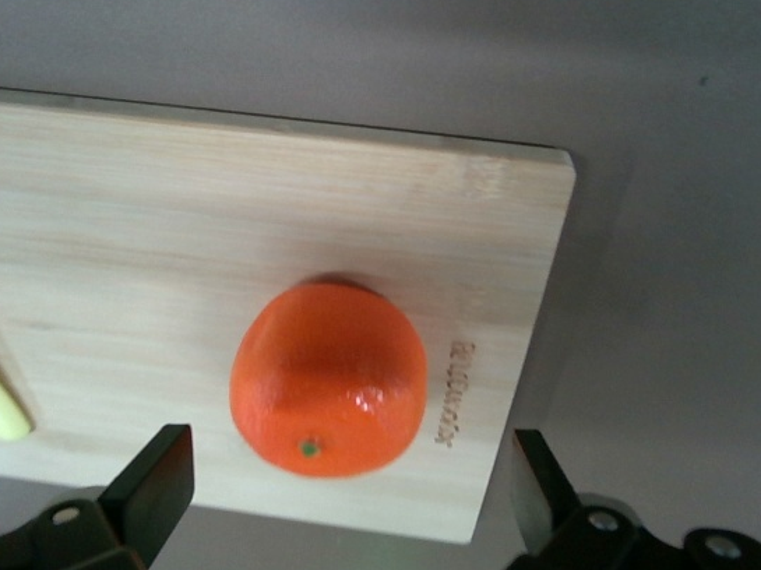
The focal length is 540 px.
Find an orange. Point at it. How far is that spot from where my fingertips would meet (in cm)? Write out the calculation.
Where the fingertips would meet: at (353, 458), depth ~ 16.4 cm
Orange: at (328, 376), depth ~ 18.0 cm
Ahead = object depth - fingertip depth = 18.0 - 16.4 = 1.6 cm
Right of the fingertips ~ -0.9 cm
Down from the fingertips ~ -2.1 cm
Total distance = sqrt(ahead**2 + right**2 + down**2) = sqrt(1.6**2 + (-0.9)**2 + (-2.1)**2) = 2.8 cm
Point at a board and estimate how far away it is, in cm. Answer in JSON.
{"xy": [117, 239], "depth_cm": 22.0}
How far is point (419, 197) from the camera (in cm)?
19.7
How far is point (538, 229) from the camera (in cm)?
19.9
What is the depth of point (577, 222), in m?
0.210
